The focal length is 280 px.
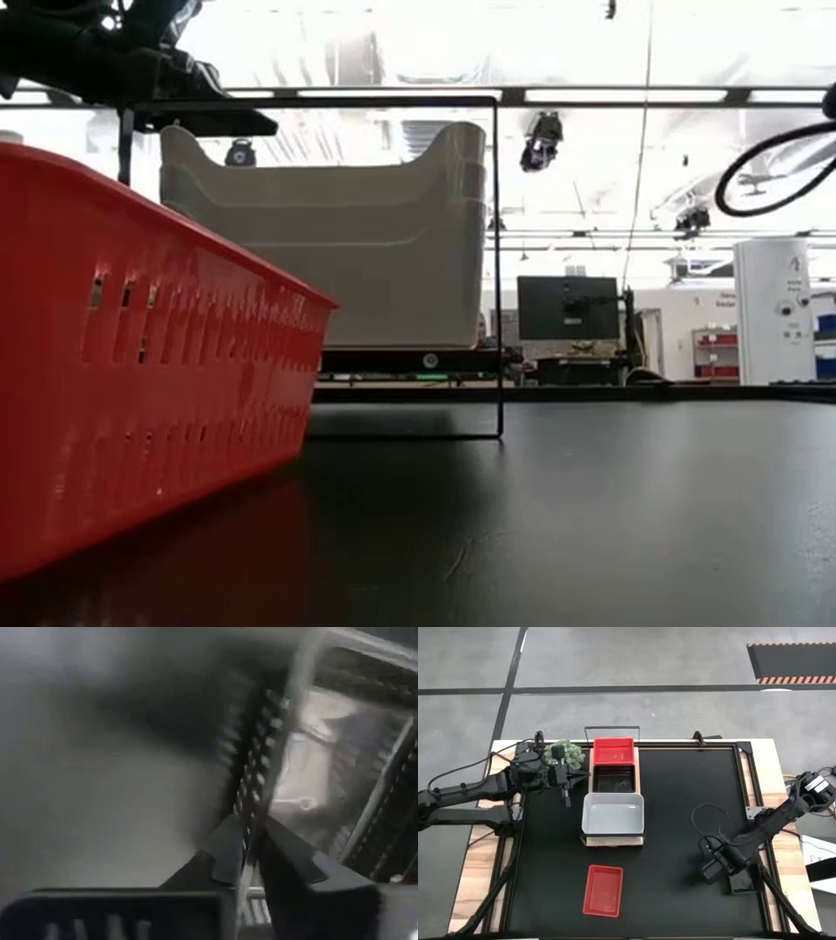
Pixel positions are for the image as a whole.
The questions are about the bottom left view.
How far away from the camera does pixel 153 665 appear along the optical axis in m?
0.122

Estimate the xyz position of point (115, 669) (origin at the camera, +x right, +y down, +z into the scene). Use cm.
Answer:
(-3.8, -4.7, 12.1)

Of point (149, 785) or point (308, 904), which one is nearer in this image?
point (308, 904)

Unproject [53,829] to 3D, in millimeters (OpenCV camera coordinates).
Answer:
(-79, 24, 152)

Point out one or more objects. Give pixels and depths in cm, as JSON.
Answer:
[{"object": "black basket", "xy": [360, 792], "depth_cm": 16.8}]

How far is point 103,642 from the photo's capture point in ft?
0.380

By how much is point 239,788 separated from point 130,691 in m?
0.066

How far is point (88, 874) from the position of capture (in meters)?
0.169

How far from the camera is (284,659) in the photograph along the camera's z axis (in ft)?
0.418

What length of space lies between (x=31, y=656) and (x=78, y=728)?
31 millimetres

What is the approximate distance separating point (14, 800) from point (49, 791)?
0.016 meters

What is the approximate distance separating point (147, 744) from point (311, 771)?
89mm

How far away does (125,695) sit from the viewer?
12.6 centimetres

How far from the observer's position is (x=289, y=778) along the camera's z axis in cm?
15.5

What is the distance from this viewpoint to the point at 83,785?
14.3 cm

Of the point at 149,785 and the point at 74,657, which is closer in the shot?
the point at 74,657

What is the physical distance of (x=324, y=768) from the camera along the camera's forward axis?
0.515 feet
